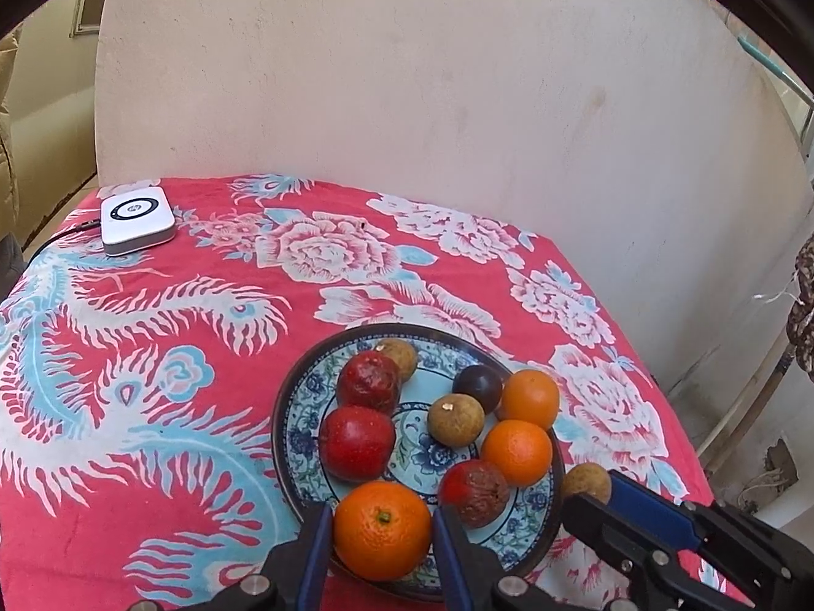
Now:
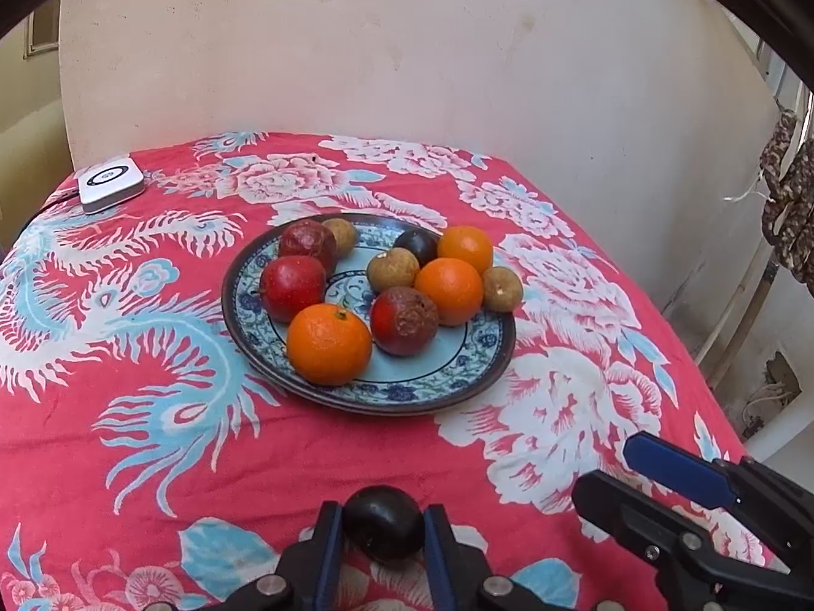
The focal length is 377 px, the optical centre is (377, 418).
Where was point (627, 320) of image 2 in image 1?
[657, 449]
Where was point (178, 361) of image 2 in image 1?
[219, 504]
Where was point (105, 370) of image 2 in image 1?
[132, 498]
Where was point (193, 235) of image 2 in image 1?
[230, 321]
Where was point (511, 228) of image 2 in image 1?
[559, 336]
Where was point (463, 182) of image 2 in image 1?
[513, 270]
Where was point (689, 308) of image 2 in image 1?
[697, 389]
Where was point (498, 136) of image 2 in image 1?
[548, 214]
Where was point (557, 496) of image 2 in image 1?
out of view
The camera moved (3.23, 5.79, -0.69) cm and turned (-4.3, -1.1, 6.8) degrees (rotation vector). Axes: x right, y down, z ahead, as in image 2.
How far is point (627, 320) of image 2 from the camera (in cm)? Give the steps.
In image 1: (657, 449)
Lens distortion: too large to triangulate
Depth ≈ 24.6 cm
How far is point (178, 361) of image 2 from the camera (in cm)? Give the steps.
In image 1: (219, 504)
Lens distortion: too large to triangulate
Depth ≈ 15.4 cm
